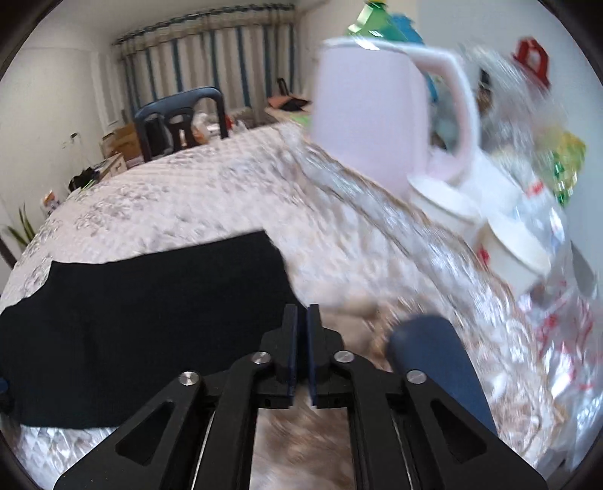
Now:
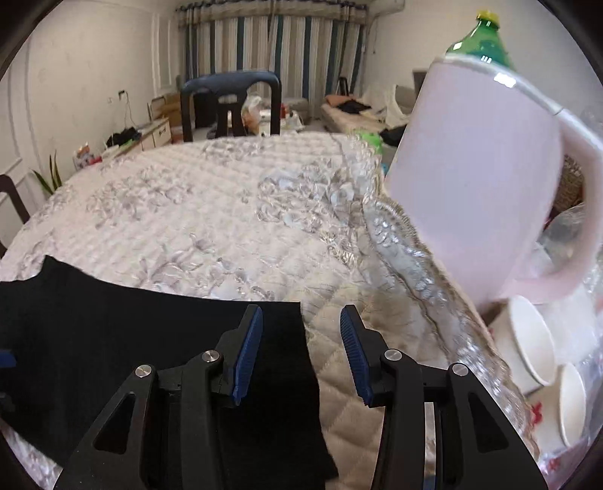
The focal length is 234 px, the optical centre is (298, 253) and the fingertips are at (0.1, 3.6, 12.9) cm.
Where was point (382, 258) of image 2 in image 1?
[316, 184]
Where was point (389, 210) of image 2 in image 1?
[312, 151]
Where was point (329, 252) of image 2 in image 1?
[281, 200]
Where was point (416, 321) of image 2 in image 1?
[350, 216]
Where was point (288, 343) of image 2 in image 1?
[262, 257]
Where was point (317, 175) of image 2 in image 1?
[264, 156]
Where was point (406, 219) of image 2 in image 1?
[322, 151]
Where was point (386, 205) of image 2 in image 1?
[310, 148]
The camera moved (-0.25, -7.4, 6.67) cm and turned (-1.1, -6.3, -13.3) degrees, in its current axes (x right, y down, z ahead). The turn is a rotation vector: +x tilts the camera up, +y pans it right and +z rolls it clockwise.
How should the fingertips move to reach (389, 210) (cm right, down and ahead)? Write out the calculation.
In image 1: (312, 151)
Lens distortion: too large to triangulate
Depth by eye: about 16.1 cm
Right of the camera: about 6.7 cm
Down from the camera: about -3.2 cm
Offset = (right, down, depth) - fingertips = (6.7, -3.2, 16.1) - (0.1, 3.6, 12.9) = (6.6, -6.8, 3.2) cm
Between the fingers? no
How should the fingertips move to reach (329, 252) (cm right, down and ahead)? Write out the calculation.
In image 1: (281, 200)
Lens distortion: small
Without the rotation = (281, 200) rotated by (1.1, 6.3, 13.3) degrees = (320, 196)
Parallax in y = 196 - 252 = -56 px
Pixels from centre = 196 - 253 = -57 px
Depth = (focal length * move down - pixels from centre * move ahead) / parallax = (234 * (-7.4) - (-57) * 6.67) / (-56) = (-1731.6 - (-380.19)) / (-56) = -1351.41 / (-56) = 24.1 cm
Right of the camera = (x - centre x) * depth / focal length = (329 - 298) * 24.1 / 234 = 3.2 cm
Down from the camera = (y - centre y) * depth / focal length = (252 - 253) * 24.1 / 234 = -0.1 cm
Offset = (right, down, depth) - fingertips = (3.2, -0.1, 24.1) - (0.1, 3.6, 12.9) = (3.1, -3.7, 11.2) cm
Between the fingers? no
